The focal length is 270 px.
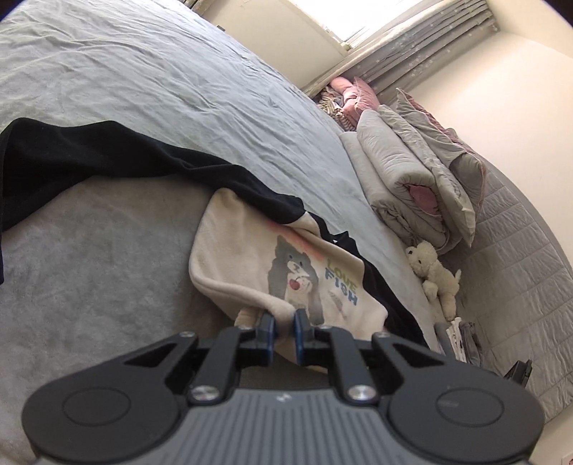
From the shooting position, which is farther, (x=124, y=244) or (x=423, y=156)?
(x=423, y=156)

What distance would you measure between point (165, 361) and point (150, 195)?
21.7 centimetres

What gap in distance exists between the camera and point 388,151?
3.020ft

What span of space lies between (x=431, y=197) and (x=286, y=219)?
0.728 metres

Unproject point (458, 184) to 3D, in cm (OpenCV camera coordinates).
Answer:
(63.6, -24.7, 79.8)

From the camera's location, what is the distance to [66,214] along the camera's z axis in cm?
16.3

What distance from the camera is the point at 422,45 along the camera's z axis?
1.652 meters

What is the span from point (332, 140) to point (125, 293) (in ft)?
3.505

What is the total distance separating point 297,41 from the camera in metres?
1.818

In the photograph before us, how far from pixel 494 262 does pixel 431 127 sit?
0.651 m

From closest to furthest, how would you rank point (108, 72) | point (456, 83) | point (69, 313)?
point (69, 313) < point (108, 72) < point (456, 83)

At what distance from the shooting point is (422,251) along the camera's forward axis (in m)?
0.843

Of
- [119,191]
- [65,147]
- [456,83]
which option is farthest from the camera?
[456,83]

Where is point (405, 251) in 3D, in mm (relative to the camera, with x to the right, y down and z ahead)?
(443, -3, 893)

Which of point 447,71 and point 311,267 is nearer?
point 311,267

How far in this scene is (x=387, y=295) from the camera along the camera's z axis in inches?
20.14

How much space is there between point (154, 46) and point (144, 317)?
0.599 metres

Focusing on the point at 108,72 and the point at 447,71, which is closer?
the point at 108,72

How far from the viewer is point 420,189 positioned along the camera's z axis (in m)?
0.833

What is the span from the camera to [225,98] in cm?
51.7

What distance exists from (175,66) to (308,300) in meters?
0.538

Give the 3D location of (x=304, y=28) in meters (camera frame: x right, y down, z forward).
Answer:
(0.187, -1.954, 1.719)

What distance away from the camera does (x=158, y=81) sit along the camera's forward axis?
358 millimetres
